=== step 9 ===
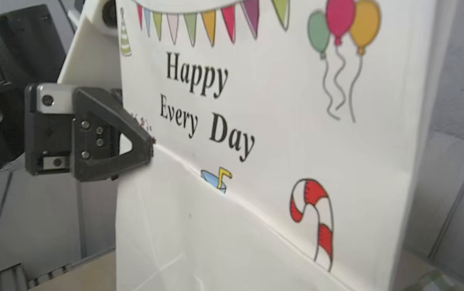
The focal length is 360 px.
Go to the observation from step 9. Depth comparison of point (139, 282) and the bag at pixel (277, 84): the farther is point (139, 282).
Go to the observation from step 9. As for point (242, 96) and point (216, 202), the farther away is point (216, 202).
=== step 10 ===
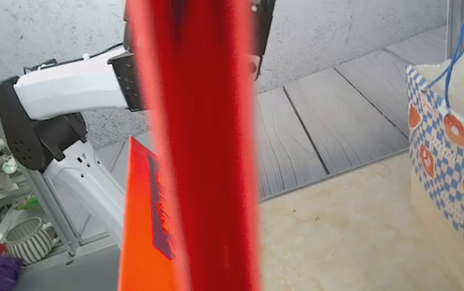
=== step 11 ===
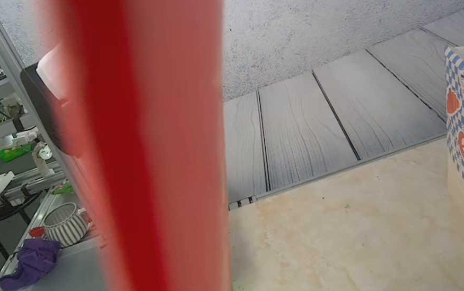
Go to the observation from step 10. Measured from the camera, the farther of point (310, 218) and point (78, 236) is point (78, 236).
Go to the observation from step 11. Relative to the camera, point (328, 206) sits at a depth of 719 millimetres.
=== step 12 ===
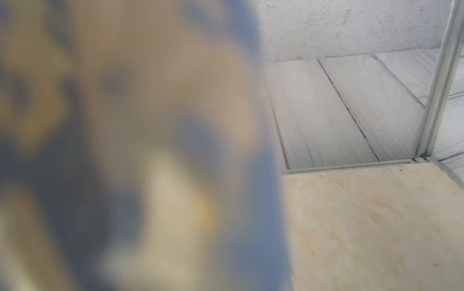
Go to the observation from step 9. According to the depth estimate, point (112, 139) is 270 millimetres from the camera.
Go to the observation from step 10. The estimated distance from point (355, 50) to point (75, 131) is 606 millimetres.
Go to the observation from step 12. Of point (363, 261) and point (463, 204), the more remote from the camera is point (463, 204).
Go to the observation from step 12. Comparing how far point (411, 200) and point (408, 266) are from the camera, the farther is point (411, 200).
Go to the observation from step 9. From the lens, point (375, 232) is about 116 millimetres away.
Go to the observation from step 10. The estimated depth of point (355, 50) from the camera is 798 millimetres.
